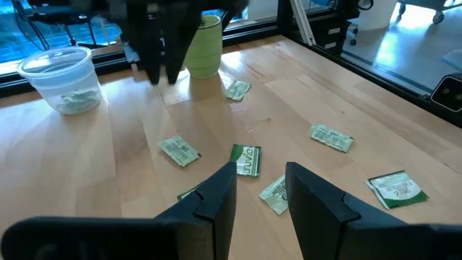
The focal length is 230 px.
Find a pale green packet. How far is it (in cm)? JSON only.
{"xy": [323, 133], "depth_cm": 34.4}
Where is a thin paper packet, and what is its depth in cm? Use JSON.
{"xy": [177, 148], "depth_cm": 33.3}
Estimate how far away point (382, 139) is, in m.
0.33
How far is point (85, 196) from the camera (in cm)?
27.7
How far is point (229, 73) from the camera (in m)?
0.50
